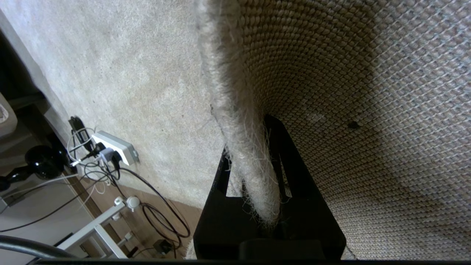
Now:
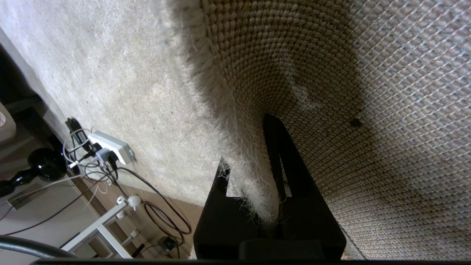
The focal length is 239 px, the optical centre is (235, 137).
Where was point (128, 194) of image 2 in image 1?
[127, 195]
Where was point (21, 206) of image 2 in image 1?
[15, 203]
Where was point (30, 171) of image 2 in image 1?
[27, 168]
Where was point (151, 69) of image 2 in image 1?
[165, 73]
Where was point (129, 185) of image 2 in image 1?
[129, 186]
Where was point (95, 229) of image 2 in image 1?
[92, 229]
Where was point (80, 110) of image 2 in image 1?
[85, 109]
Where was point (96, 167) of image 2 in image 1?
[96, 167]
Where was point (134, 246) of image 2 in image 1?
[127, 249]
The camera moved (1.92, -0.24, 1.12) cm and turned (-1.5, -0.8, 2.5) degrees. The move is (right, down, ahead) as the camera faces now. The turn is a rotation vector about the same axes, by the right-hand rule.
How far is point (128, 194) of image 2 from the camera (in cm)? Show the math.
Same point in image 1: (127, 195)
Lens distortion: small
Corrected for the turn = (127, 195) rotated by (1.5, 0.8, -2.5) degrees = (134, 193)
Disparity in x = 134 - 128 = 6 px, too small to triangulate
Depth ≈ 99.3 cm
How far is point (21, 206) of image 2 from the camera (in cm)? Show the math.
Same point in image 1: (15, 203)
Lens distortion: small
Corrected for the turn = (15, 203) rotated by (1.5, 0.8, -2.5) degrees = (26, 205)
Disparity in x = 26 - 21 = 5 px, too small to triangulate
Depth ≈ 154.0 cm
